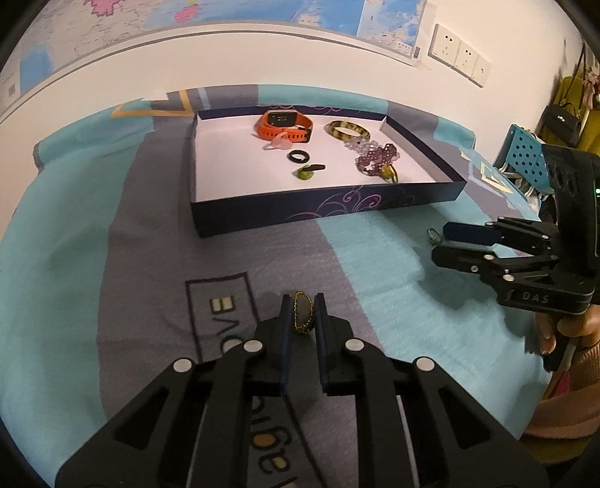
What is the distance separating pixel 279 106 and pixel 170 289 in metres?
0.259

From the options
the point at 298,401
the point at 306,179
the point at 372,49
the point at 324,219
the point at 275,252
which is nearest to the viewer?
the point at 298,401

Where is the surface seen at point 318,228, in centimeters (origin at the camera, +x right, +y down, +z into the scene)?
(1.3, -1.1, 17.6)

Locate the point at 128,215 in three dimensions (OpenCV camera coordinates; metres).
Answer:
(-0.144, -0.022, 0.151)

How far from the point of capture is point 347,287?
0.146 metres

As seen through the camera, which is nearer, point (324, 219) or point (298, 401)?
point (298, 401)

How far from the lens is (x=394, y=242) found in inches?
7.09

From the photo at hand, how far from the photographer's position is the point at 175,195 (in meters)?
0.174

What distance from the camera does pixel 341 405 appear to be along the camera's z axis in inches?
3.81

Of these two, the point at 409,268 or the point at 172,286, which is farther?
the point at 409,268

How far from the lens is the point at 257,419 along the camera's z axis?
0.283ft

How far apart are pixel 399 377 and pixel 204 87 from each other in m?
0.391

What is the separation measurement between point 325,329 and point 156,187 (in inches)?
7.41

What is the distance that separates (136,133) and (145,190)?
18.3 cm

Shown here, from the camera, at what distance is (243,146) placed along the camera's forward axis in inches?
9.21

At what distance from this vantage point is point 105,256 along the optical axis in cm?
12.4

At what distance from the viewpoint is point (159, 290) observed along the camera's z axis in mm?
121
